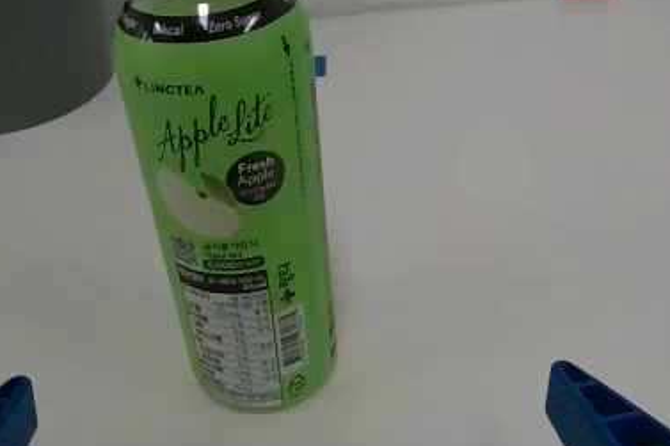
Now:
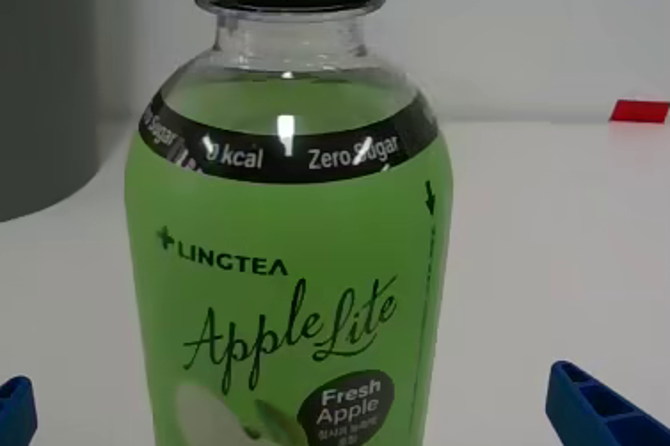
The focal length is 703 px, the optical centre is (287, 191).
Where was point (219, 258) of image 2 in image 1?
[167, 88]
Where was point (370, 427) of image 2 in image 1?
[272, 188]
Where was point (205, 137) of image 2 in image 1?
[155, 22]
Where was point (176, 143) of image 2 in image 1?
[139, 27]
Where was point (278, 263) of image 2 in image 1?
[198, 87]
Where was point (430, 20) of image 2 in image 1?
out of view
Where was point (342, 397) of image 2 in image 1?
[250, 168]
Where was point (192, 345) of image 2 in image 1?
[161, 144]
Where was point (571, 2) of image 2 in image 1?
out of view
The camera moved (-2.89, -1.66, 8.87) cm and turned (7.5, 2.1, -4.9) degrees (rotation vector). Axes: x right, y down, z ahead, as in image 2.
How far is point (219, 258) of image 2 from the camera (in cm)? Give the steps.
Same point in image 1: (167, 88)
Lens distortion: small
With the camera's turn undone = (167, 88) rotated by (-7.5, -2.1, 4.9) degrees = (147, 169)
Shift in y = 169 - 258 = -89 px
Pixels from centre = 169 - 191 = -22 px
Depth = (focal length * move down - pixels from centre * move ahead) / shift = (703 * (-1.66) - (-22) * 8.87) / (-89) = (-1166.98 - (-195.14)) / (-89) = -971.84 / (-89) = 10.9 cm
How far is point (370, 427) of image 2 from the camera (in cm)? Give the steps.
Same point in image 1: (272, 188)
Lens distortion: small
With the camera's turn undone = (272, 188) rotated by (-7.5, -2.1, 4.9) degrees = (242, 278)
Shift in y = 278 - 427 = -149 px
Pixels from centre = 278 - 191 = 87 px
Depth = (focal length * move down - pixels from centre * move ahead) / shift = (703 * (-1.66) - 87 * 8.87) / (-149) = (-1166.98 - 771.69) / (-149) = -1938.67 / (-149) = 13.0 cm
